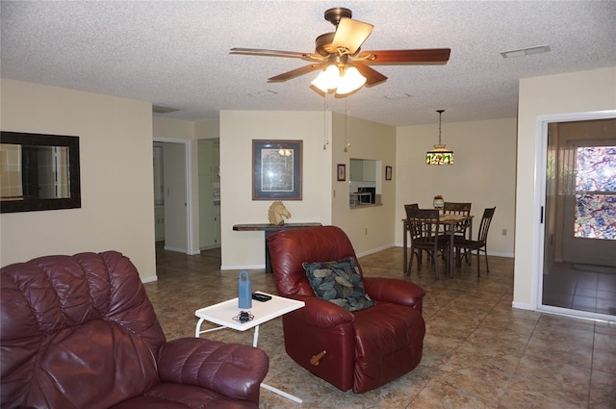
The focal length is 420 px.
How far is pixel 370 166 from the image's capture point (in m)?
8.09

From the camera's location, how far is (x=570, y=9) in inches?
98.7

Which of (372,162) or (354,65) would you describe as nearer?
(354,65)

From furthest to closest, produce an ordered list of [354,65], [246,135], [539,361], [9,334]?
1. [246,135]
2. [539,361]
3. [354,65]
4. [9,334]

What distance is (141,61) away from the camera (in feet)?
11.8

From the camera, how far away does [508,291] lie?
200 inches

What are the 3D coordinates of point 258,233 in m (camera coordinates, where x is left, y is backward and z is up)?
(0.75, -6.34, -0.44)

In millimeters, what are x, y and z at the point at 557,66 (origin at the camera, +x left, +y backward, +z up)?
(-2275, -3795, 1253)

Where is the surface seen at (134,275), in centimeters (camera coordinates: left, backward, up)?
(89, -215, -37)

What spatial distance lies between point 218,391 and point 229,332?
198 centimetres

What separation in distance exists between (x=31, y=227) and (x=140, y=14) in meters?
2.95

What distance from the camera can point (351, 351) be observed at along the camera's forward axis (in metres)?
2.55

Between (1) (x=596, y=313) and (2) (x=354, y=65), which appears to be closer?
(2) (x=354, y=65)

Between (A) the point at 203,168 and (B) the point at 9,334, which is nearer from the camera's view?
(B) the point at 9,334

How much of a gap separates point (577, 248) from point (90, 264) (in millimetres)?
4364

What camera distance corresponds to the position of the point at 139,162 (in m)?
5.41

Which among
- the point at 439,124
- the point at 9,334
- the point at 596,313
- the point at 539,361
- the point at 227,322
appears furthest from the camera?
the point at 439,124

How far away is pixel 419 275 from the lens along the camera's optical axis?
5887 mm

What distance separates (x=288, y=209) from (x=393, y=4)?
4.13 metres

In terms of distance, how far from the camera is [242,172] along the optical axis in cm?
622

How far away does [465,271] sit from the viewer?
612 cm

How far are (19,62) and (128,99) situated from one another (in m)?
1.63

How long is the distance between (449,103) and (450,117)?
1.47 m
